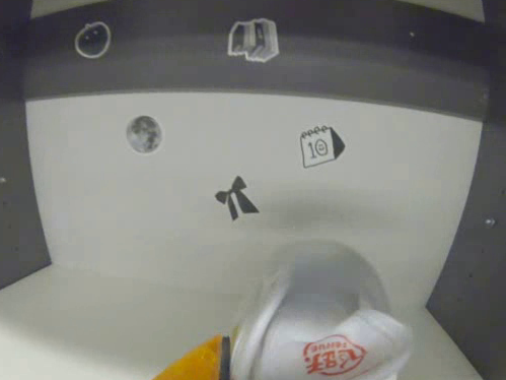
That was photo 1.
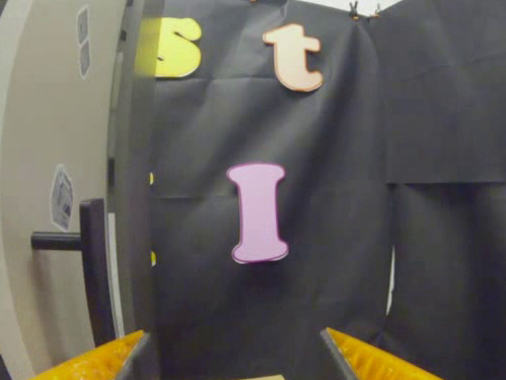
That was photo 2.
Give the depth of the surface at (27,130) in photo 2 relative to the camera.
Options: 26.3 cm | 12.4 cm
12.4 cm

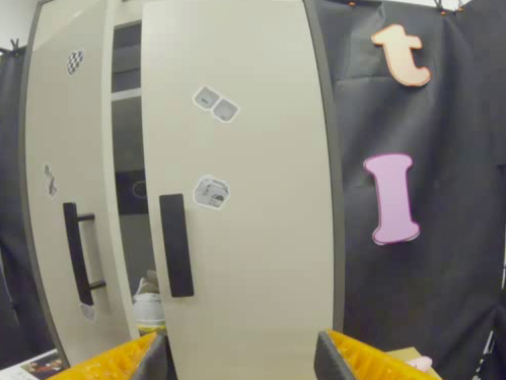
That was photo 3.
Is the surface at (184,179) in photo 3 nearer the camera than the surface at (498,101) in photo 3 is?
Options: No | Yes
Yes

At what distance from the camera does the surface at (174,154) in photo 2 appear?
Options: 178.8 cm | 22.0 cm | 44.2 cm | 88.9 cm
88.9 cm

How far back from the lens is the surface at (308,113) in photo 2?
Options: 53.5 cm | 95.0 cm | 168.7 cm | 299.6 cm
95.0 cm

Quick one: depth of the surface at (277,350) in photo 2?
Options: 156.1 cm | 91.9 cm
91.9 cm

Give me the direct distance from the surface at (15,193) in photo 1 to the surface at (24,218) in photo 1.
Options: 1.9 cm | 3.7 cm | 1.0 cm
3.7 cm

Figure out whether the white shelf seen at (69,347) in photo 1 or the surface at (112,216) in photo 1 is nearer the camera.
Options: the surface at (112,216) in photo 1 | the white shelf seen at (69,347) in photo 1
the white shelf seen at (69,347) in photo 1

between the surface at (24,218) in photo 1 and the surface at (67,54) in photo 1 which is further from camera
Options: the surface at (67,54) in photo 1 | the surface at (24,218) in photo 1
the surface at (24,218) in photo 1

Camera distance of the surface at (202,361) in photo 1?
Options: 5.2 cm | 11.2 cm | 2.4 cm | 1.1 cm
11.2 cm

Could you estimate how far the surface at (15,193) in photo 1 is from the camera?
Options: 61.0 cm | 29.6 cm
29.6 cm

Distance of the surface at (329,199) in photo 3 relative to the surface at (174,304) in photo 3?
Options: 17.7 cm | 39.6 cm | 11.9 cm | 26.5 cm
26.5 cm

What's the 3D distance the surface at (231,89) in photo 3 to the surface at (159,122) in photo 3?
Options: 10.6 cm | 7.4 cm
10.6 cm

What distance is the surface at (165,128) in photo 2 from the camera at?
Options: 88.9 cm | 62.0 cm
88.9 cm

